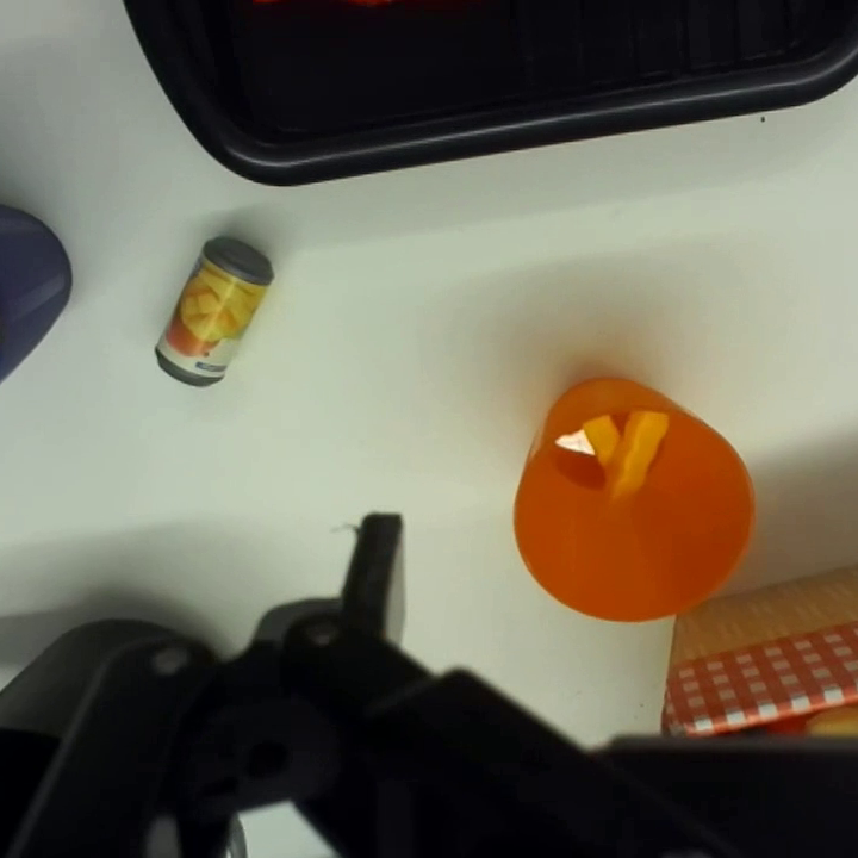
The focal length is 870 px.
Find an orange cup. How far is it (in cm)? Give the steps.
Location: (629, 555)
Opposite edges: (586, 613), (680, 407)
Apparent size = √((680 − 586)² + (613 − 407)²) = 226 px
Real size ≈ 8.3 cm
Depth = focal length × real size / apparent size = 870 × 8.3 / 226 = 32.0 cm
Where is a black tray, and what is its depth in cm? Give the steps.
Location: (322, 87)
Opposite edges: (166, 92), (831, 92)
Apparent size = 831 − 166 = 665 px
Real size ≈ 22.0 cm
Depth = focal length × real size / apparent size = 870 × 22.0 / 665 = 28.8 cm
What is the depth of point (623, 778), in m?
0.08
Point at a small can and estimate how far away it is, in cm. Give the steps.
Location: (216, 305)
Opposite edges: (180, 379), (247, 244)
Apparent size = √((247 − 180)² + (379 − 244)²) = 151 px
Real size ≈ 5.6 cm
Depth = focal length × real size / apparent size = 870 × 5.6 / 151 = 32.3 cm
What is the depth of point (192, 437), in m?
0.36
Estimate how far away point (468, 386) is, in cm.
35.3
